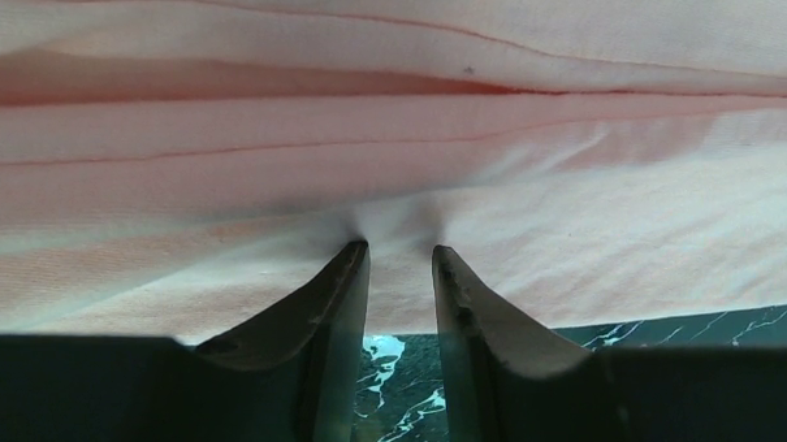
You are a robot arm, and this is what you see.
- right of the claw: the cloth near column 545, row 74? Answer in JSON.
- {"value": true}
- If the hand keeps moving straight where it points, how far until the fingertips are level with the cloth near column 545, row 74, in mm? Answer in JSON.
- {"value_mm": 13}
